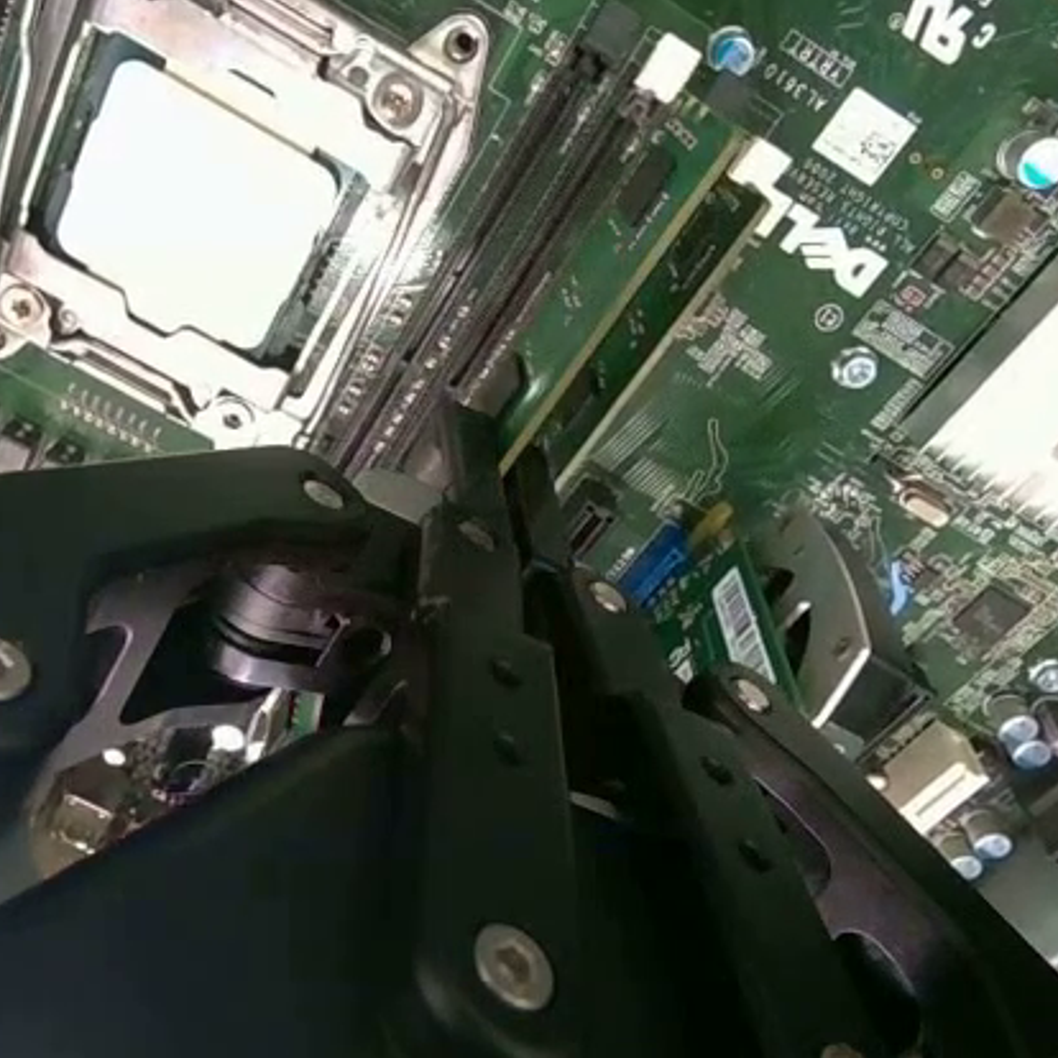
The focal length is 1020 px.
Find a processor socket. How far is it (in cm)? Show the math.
Location: (233, 162)
Edges: (16, 124), (415, 252)
Size in the image = sqrt((415 - 16)**2 + (252 - 124)**2) = 419 px
Real size ~ 7.6 cm
Distance from the camera = focal length * real size / size in the image = 1020 * 7.6 / 419 = 18.5 cm
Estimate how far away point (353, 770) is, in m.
0.084
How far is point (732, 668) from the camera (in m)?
0.126
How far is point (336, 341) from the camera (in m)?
0.197
